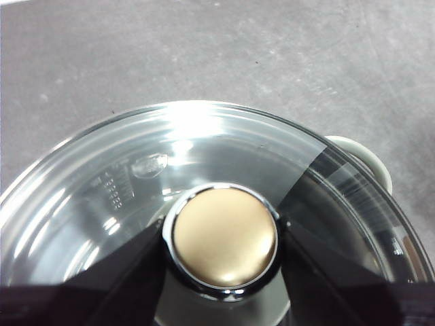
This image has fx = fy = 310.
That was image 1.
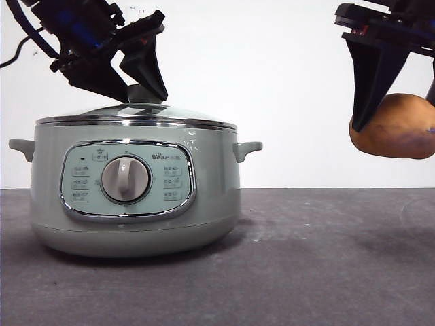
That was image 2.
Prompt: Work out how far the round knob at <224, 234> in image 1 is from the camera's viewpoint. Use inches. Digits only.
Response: 4.3

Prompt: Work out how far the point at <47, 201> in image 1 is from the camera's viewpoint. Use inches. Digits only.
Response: 7.0

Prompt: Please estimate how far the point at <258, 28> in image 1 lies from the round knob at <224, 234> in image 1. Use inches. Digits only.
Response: 18.8

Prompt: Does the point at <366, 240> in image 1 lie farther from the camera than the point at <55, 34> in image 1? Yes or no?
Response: no

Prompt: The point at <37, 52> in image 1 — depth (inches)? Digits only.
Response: 17.0

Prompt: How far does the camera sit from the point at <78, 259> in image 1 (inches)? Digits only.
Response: 7.4

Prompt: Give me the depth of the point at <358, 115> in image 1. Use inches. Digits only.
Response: 16.6

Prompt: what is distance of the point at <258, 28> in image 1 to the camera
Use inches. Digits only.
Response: 20.1

